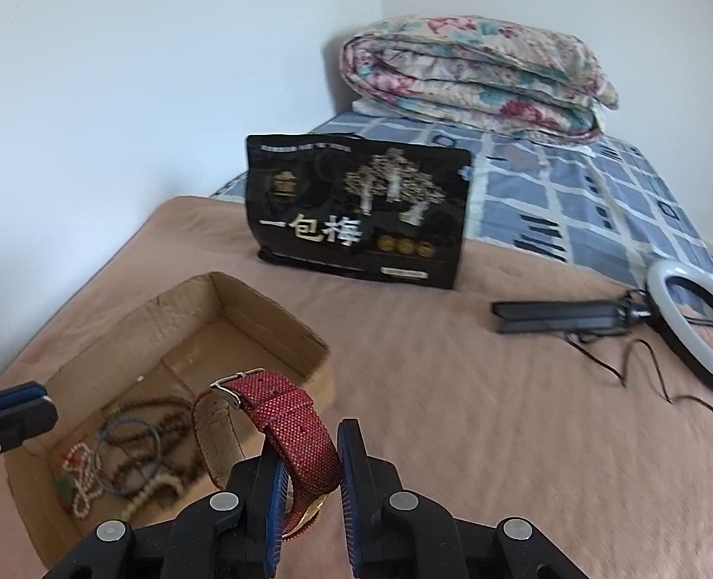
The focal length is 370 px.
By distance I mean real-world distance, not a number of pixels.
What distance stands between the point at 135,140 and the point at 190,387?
1.340 feet

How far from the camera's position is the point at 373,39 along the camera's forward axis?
0.81 metres

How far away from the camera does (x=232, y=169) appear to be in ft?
2.29

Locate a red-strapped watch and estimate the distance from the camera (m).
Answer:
(287, 415), 0.097 m

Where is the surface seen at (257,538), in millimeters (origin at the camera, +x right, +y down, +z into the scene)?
(-19, 51, 62)

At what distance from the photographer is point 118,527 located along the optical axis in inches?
2.14

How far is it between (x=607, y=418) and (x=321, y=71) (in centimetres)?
99.8

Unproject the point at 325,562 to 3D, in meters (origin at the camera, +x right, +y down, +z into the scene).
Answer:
(-0.016, 0.176, 0.195)

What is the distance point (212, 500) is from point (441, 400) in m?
0.25

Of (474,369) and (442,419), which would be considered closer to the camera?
(442,419)

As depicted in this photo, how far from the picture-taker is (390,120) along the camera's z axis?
94.1 cm

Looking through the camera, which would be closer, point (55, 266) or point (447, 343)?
point (447, 343)

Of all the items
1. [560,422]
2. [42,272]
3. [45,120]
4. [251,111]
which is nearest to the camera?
[560,422]

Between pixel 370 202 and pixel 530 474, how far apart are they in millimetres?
286

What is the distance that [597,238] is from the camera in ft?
1.68

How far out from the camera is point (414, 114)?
93.2cm

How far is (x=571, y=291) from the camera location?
39.0 cm

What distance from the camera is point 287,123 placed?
82.6cm
